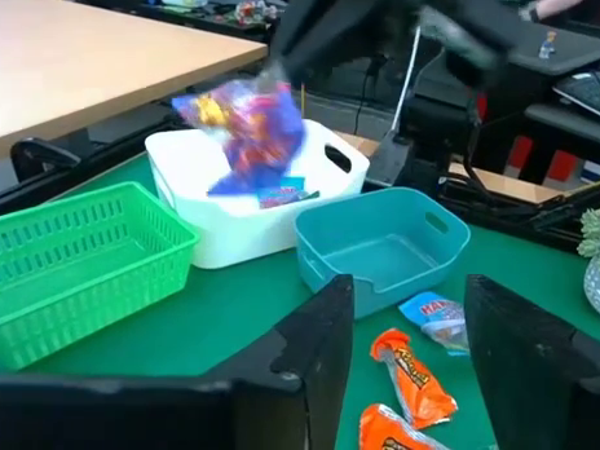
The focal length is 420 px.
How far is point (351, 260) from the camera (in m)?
0.42
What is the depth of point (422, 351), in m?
0.34
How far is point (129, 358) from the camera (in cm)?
29.5
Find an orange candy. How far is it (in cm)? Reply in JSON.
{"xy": [428, 405], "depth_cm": 29.0}
